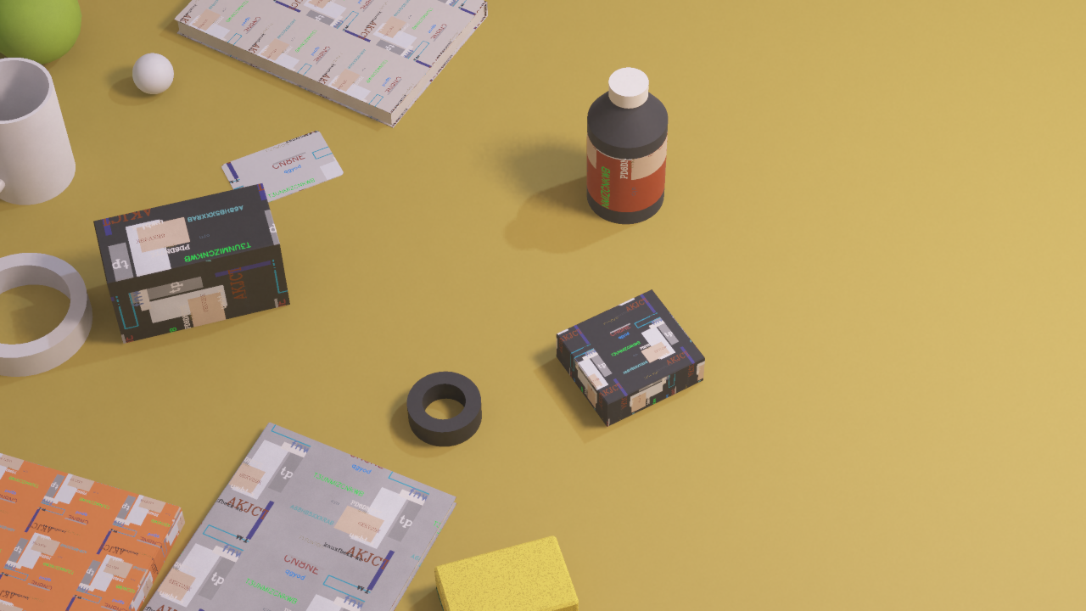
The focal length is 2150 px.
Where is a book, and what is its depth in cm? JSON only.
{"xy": [341, 44], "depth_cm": 180.1}
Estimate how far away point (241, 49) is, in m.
1.804
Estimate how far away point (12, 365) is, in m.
1.604
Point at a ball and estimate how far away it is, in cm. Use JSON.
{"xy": [153, 73], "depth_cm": 176.6}
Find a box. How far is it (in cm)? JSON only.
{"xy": [192, 262], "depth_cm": 158.4}
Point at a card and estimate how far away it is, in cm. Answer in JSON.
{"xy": [285, 166], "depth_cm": 174.0}
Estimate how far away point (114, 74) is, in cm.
180.7
